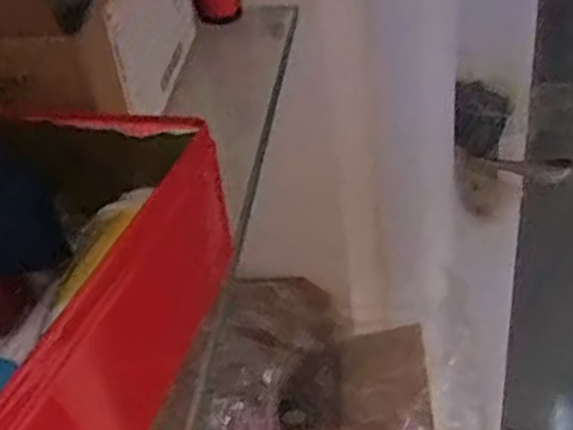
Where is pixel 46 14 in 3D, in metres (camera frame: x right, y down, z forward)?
(-0.088, -0.073, 0.276)

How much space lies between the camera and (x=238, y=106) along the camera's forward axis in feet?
1.699

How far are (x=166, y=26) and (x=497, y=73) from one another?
457 mm

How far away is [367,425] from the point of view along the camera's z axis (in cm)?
55.0

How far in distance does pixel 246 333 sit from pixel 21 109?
0.389 metres

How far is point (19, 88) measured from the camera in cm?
29.1

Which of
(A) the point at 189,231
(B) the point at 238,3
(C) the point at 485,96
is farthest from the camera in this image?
(C) the point at 485,96

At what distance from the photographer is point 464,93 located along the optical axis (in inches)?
30.51

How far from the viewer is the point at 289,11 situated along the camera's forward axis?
18.90 inches

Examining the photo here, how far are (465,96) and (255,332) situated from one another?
0.342 metres

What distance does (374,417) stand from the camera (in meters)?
0.550

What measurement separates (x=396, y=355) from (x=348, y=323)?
0.295ft

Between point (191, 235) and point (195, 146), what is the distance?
0.033 m

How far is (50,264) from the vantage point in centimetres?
25.4

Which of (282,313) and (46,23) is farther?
(282,313)

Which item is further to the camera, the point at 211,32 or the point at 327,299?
the point at 327,299

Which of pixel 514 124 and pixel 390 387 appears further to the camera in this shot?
pixel 514 124

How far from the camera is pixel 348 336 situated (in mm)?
663

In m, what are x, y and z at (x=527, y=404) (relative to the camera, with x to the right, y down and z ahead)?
(0.370, 0.290, 1.118)

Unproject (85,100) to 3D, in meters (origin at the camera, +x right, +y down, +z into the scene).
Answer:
(-0.077, -0.044, 0.291)

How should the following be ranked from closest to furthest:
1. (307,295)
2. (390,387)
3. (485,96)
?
(390,387), (307,295), (485,96)

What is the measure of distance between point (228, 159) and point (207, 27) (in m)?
0.095

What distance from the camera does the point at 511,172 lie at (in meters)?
0.799
